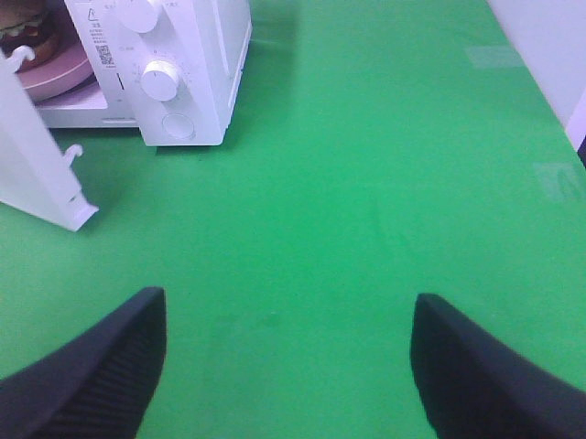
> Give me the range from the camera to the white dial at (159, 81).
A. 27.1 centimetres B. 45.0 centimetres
B. 45.0 centimetres
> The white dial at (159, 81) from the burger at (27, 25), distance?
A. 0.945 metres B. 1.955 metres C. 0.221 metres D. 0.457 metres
C. 0.221 metres
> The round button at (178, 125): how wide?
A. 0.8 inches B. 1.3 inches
B. 1.3 inches
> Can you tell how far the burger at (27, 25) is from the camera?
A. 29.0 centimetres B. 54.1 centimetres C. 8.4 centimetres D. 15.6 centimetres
B. 54.1 centimetres
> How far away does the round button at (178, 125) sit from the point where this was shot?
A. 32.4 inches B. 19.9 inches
B. 19.9 inches
